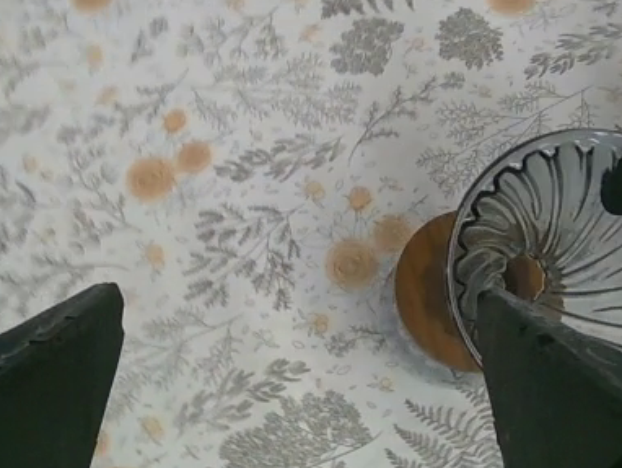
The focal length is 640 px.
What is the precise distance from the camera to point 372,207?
0.51 m

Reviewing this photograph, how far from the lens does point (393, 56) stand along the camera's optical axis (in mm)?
555

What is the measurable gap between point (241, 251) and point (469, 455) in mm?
227

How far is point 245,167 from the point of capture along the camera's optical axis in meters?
0.53

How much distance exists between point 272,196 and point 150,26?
204mm

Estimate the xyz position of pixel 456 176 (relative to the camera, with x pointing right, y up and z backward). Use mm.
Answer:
(119, 47, -519)

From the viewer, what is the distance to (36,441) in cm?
10.2

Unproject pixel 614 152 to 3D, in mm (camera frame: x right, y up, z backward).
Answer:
(116, 31, -242)

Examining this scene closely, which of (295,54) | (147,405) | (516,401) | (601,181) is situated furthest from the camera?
(295,54)

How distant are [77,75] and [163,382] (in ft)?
0.93

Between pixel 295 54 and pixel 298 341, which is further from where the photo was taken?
pixel 295 54

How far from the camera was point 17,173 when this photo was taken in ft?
1.76

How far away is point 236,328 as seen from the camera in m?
0.49

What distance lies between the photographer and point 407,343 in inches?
18.95

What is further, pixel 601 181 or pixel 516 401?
pixel 601 181

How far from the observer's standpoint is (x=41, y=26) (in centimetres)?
57.9

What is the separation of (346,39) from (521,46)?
15.4 cm

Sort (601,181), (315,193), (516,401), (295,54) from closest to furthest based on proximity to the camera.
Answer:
(516,401) → (601,181) → (315,193) → (295,54)

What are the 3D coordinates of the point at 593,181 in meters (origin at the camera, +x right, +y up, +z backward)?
(0.113, 0.021, -0.254)

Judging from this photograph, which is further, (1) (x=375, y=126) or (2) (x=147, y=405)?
(1) (x=375, y=126)

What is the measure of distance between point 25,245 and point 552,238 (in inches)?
16.31

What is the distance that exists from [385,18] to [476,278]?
0.36m

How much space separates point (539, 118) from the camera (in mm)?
532
